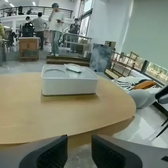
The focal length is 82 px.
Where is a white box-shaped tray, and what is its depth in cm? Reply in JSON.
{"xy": [69, 81], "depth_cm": 33.4}
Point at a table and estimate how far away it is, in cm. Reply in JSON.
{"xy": [14, 112], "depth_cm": 24.0}
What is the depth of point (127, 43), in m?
2.06
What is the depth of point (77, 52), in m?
3.76
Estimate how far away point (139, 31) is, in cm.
159.7
